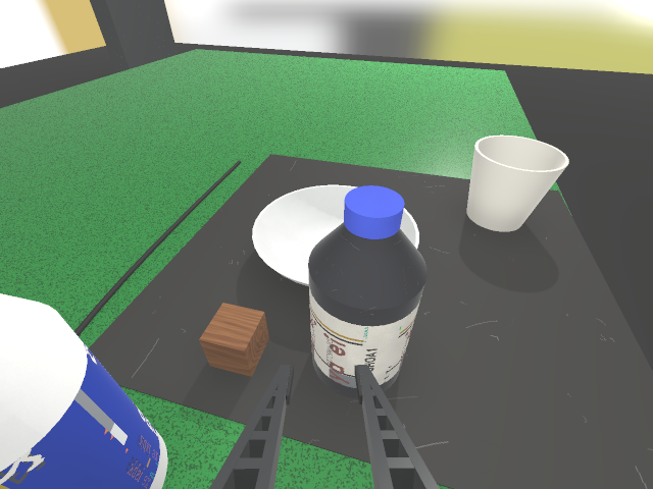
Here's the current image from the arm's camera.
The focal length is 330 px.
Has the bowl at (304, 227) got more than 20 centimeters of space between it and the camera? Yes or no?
Yes.
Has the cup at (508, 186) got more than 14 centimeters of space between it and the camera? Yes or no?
Yes.
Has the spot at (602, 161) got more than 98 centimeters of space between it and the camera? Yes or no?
Yes.
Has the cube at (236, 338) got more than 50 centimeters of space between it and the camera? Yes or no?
No.
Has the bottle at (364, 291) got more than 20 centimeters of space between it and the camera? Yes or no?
No.
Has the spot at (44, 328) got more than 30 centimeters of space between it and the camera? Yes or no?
No.
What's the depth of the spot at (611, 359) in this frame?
25.4 centimeters.
